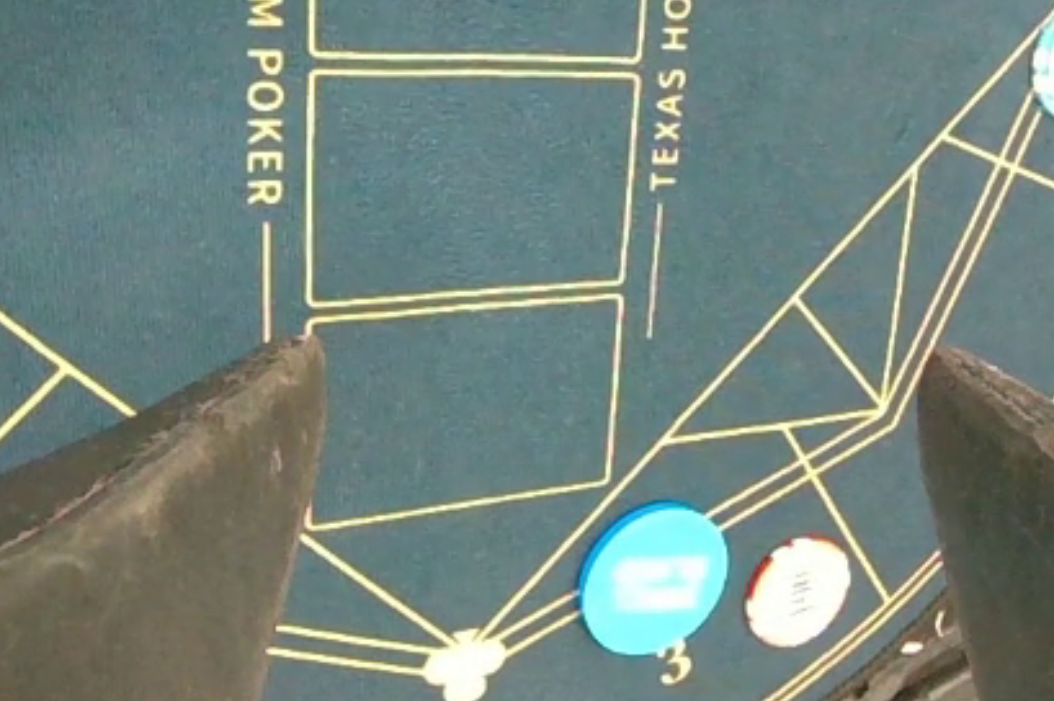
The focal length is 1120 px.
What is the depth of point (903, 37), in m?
0.342
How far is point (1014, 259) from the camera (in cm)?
38.9
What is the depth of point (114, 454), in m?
0.101
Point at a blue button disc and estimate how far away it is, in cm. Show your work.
Location: (655, 568)
Endpoints: (583, 612), (726, 541)
Span in pixels = √((726 − 583)² + (612 − 541)²) = 160 px
True span ≈ 5.0 cm
Distance from the camera = focal length × true span / span in pixels = 1120 × 5.0 / 160 = 35.0 cm
